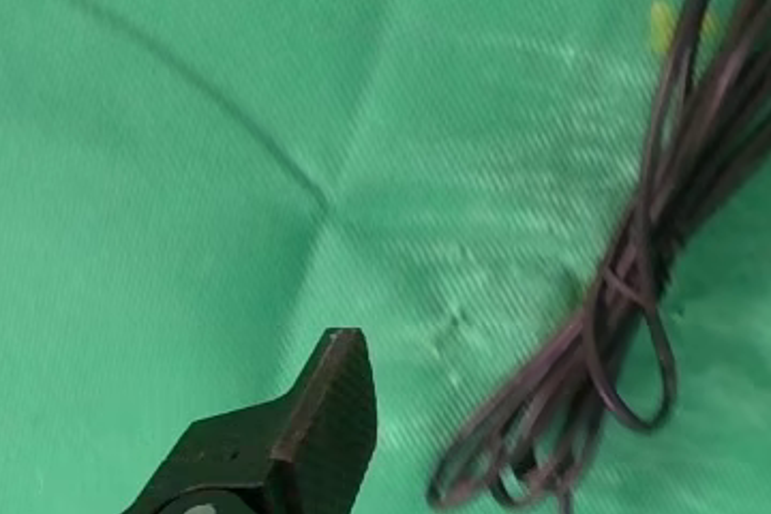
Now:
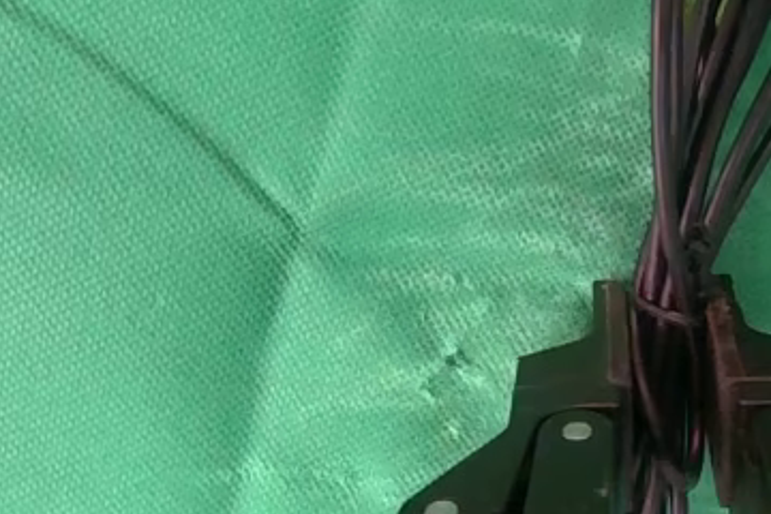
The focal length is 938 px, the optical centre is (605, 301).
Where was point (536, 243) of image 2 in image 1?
[531, 221]
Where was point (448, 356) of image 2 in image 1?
[453, 317]
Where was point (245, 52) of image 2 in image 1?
[291, 53]
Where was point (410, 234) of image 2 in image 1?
[424, 212]
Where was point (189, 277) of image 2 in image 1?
[233, 243]
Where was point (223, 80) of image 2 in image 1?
[271, 76]
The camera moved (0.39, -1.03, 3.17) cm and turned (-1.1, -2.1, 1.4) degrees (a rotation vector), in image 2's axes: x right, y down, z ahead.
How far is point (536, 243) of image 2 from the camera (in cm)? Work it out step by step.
Same point in image 1: (531, 221)
Lens distortion: small
Without the rotation = (531, 221) rotated by (1.1, 2.1, -1.4) degrees = (563, 204)
Parallax in y = 204 - 243 = -39 px
Pixels from centre = 204 - 301 = -97 px
Depth = (focal length * move down - pixels from centre * move ahead) / parallax = (938 * (-1.03) - (-97) * 3.17) / (-39) = (-966.14 - (-307.49)) / (-39) = -658.65 / (-39) = 16.9 cm
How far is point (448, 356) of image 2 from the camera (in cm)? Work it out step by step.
Same point in image 1: (453, 317)
Lens distortion: small
Without the rotation = (453, 317) rotated by (1.1, 2.1, -1.4) degrees = (488, 302)
Parallax in y = 302 - 356 = -54 px
Pixels from centre = 302 - 301 = 1 px
Depth = (focal length * move down - pixels from centre * move ahead) / parallax = (938 * (-1.03) - 1 * 3.17) / (-54) = (-966.14 - 3.17) / (-54) = -969.31 / (-54) = 18.0 cm
